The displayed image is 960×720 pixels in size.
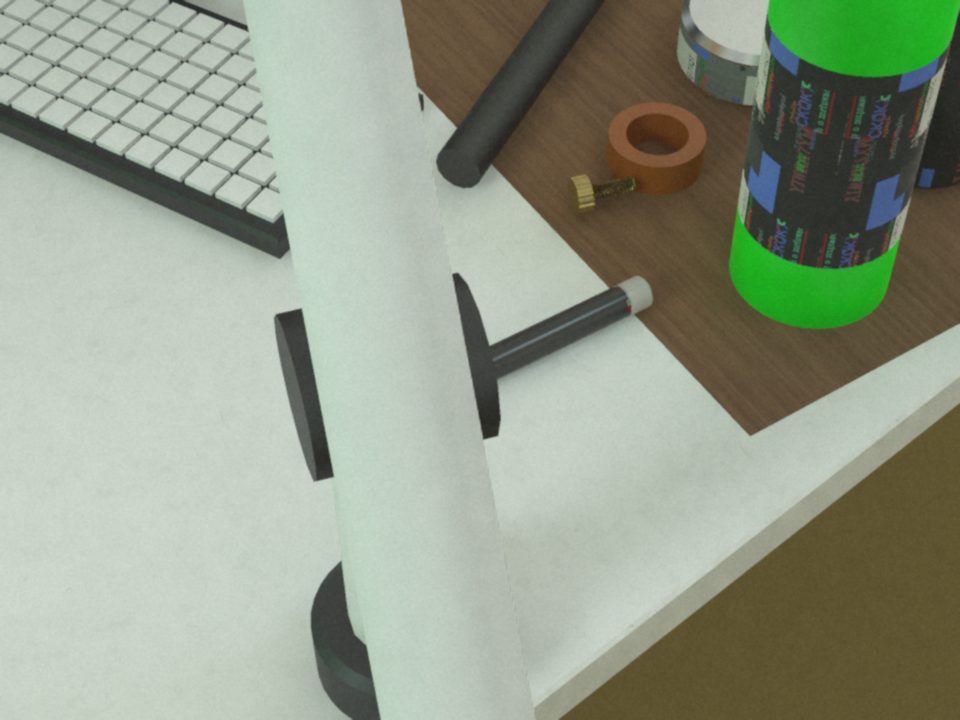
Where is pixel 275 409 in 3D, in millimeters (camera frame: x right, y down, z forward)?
(-92, 22, 743)

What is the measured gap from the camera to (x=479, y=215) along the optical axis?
2.704 feet

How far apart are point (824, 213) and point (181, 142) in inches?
12.90

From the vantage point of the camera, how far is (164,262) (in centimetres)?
80.4

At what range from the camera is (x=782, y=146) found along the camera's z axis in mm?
704

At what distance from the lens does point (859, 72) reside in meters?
0.66

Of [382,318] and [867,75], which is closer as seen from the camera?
[382,318]

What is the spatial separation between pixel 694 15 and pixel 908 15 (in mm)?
245

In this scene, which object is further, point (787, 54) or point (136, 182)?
point (136, 182)

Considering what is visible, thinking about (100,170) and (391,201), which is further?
(100,170)

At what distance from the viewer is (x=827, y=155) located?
0.69m

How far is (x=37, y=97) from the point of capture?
0.86 m

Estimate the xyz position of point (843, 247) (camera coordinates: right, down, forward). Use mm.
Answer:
(161, -50, 731)

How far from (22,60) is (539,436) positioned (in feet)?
1.20

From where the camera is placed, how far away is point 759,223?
2.443 feet

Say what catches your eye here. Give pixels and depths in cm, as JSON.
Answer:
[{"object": "marker", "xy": [570, 325], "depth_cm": 75.5}]

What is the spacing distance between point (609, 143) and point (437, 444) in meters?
0.42

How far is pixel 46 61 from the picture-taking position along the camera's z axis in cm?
88.5
